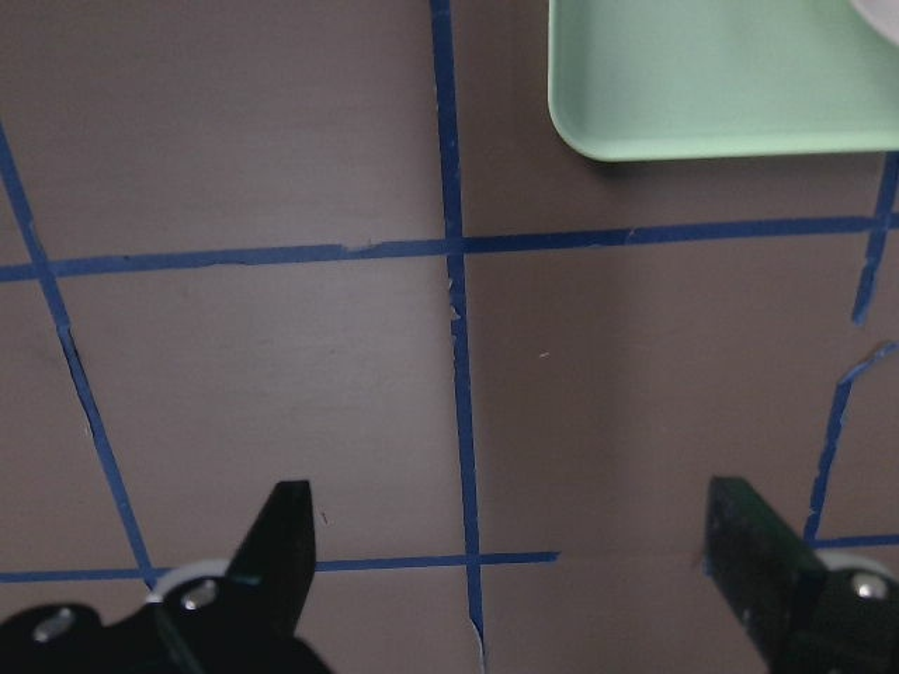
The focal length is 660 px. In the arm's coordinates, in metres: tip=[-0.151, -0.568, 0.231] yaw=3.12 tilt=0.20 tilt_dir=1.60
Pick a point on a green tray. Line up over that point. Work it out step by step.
Green tray: pixel (653, 77)
Where the gripper would land: (484, 240)
Gap right in the picture ≈ 0.087 m
Gap up in the picture ≈ 0.085 m
Picture right, in the arm's axes = (cos(yaw), sin(yaw)) = (cos(3.12), sin(3.12)) = (-1.000, 0.022)
Picture up, in the arm's axes = (-sin(yaw), cos(yaw)) = (-0.022, -1.000)
Move = gap right × picture right + gap up × picture up = 0.087 × (-1.000, 0.022) + 0.085 × (-0.022, -1.000) = (-0.089, -0.083) m
Goal = tip + move = (-0.151, -0.568) + (-0.089, -0.083) = (-0.240, -0.651) m
Length of the move = √((-0.089)² + (-0.083)²) = 0.122 m
Already lined up (within 0.02 m)? 0.122 ≥ 0.02, so no
